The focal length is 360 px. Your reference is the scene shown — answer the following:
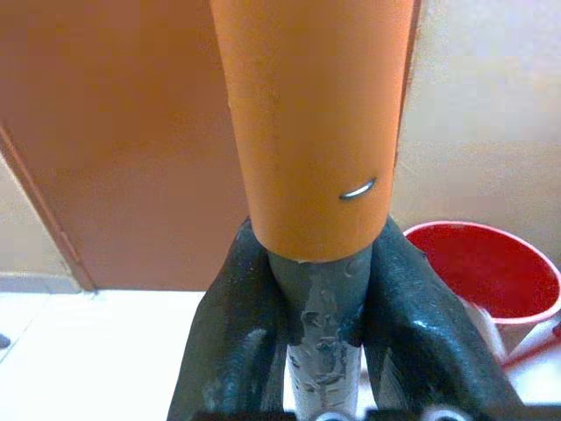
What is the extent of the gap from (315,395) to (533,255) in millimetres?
789

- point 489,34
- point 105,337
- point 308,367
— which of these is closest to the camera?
point 308,367

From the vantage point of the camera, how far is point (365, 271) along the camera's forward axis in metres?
0.07

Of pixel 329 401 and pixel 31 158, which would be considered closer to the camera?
pixel 329 401

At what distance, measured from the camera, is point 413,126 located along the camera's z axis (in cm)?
67.8

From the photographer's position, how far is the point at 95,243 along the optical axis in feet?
3.01

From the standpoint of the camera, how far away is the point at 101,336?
0.90m

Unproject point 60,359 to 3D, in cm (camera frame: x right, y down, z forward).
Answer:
(-54.2, 35.7, 85.8)

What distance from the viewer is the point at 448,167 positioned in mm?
723

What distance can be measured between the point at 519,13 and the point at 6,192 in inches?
44.03

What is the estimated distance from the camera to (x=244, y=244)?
0.07 meters

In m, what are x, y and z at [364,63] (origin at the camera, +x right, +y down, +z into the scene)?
(0.012, -0.022, 0.053)

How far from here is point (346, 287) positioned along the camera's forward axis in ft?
0.21

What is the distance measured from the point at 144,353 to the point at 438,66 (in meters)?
0.88

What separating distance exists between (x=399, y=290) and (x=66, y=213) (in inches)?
38.96

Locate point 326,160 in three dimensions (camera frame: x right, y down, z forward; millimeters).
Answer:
(7, -8, 59)

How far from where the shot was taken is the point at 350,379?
3.50 inches

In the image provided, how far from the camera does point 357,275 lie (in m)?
0.07

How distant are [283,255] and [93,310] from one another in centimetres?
105.9

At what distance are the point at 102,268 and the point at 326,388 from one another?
3.329 ft

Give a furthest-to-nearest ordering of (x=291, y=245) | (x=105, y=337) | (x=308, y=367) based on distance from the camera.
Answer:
(x=105, y=337) → (x=308, y=367) → (x=291, y=245)

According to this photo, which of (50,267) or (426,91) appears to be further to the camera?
(50,267)

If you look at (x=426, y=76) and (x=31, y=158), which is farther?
(x=31, y=158)
